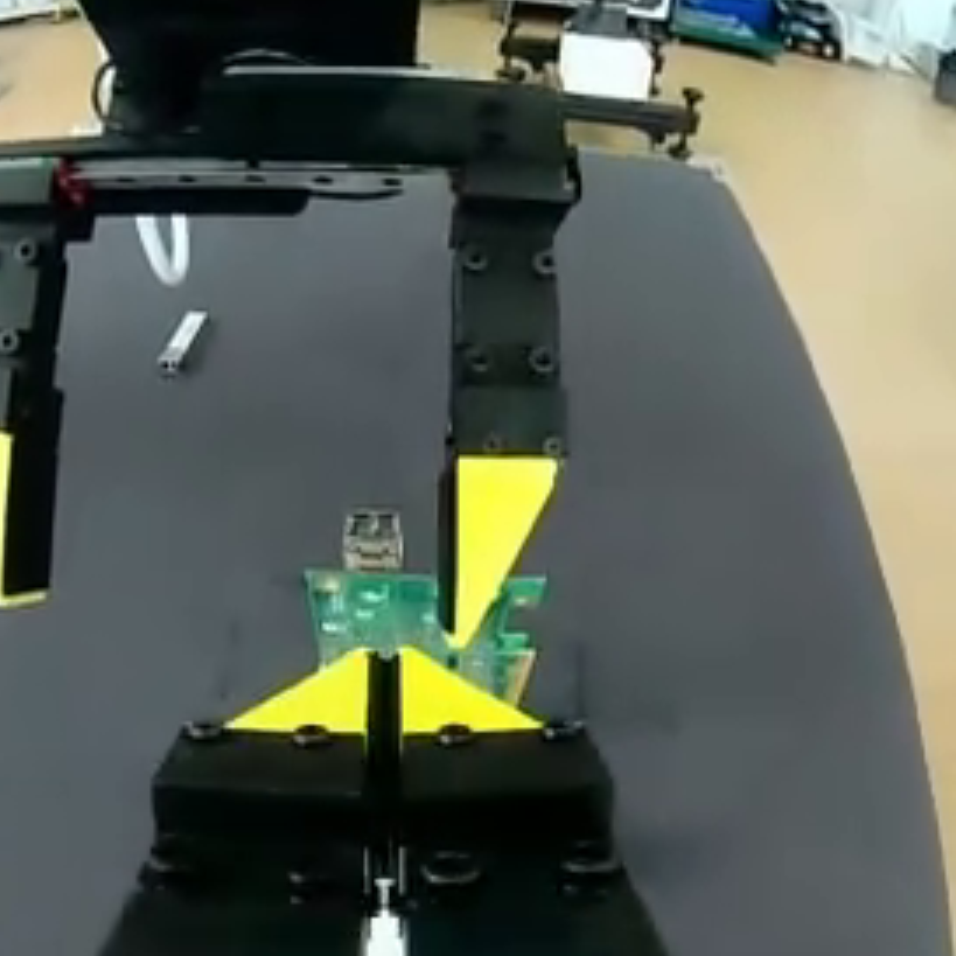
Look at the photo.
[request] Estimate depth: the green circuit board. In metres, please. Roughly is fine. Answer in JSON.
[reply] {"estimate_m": 0.21}
